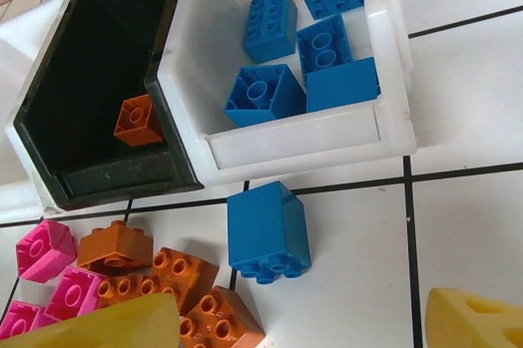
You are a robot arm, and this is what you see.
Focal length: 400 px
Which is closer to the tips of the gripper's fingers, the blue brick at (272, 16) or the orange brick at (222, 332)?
orange brick
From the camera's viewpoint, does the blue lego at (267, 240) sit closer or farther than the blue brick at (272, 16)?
closer
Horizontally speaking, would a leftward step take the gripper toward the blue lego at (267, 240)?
yes
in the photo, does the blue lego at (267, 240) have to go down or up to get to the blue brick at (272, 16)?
up
